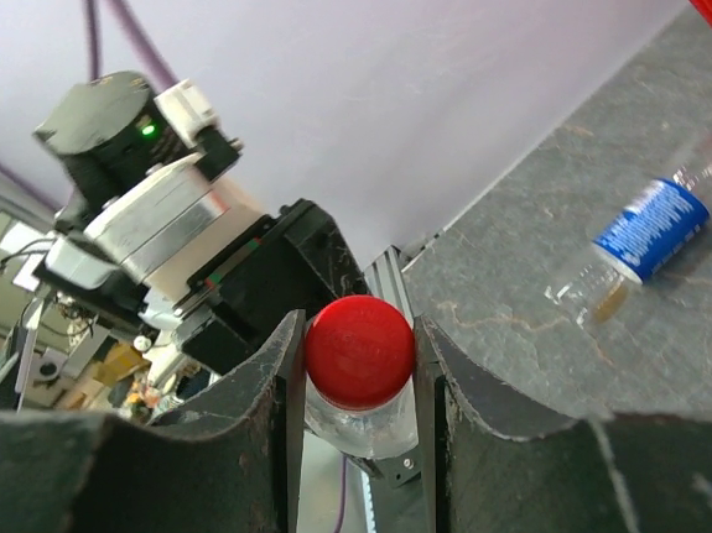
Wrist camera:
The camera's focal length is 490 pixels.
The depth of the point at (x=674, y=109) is 20.1 inches.
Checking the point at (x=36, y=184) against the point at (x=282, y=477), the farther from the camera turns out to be the point at (x=36, y=184).
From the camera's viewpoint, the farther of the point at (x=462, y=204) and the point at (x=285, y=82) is the point at (x=462, y=204).
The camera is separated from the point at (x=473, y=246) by 25.8 inches.
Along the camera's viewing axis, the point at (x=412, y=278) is 28.6 inches out.
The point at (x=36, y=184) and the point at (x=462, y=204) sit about 25.6 inches from each other.
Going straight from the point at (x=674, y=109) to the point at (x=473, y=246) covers 10.8 inches.
